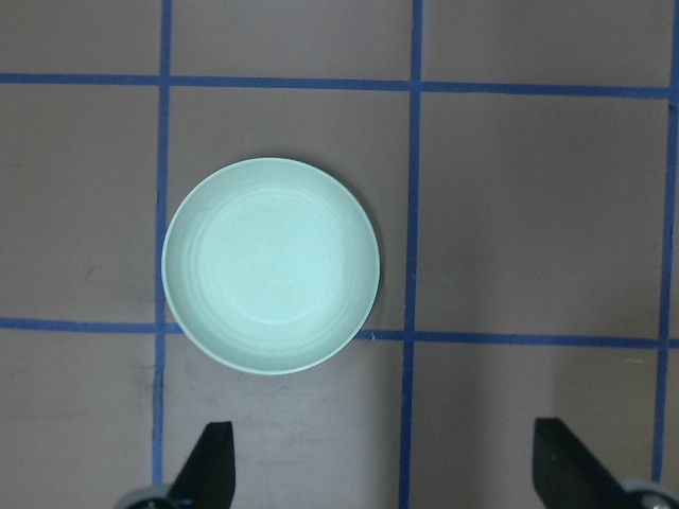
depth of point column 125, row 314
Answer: 48.1 centimeters
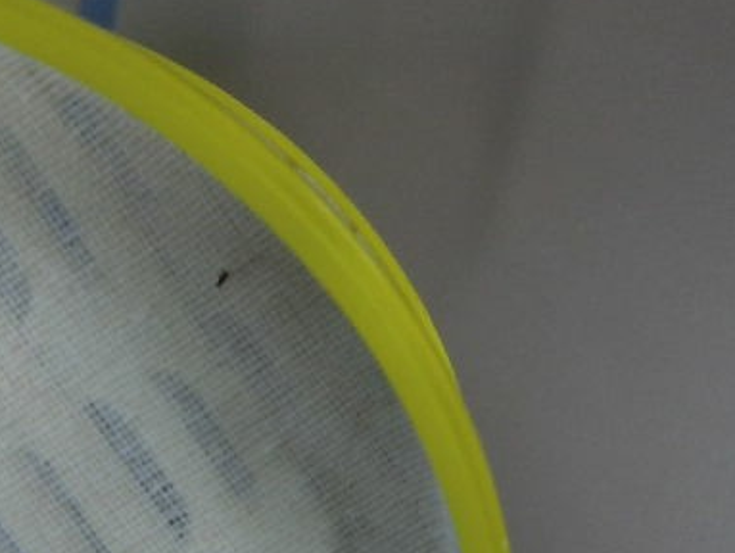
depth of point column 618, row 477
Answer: 24.7 centimeters
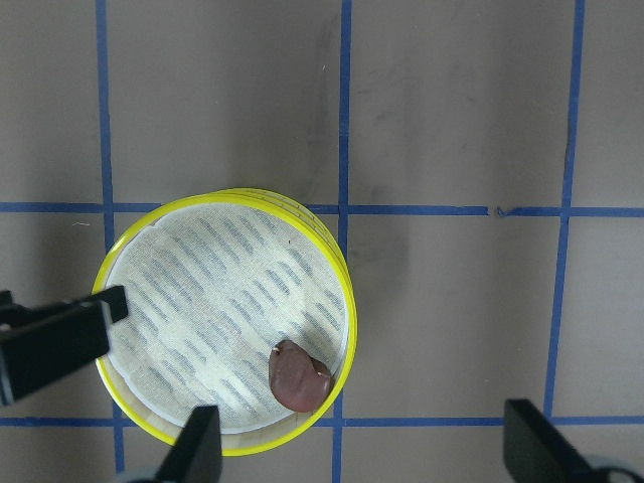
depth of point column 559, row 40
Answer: 47.3 centimeters
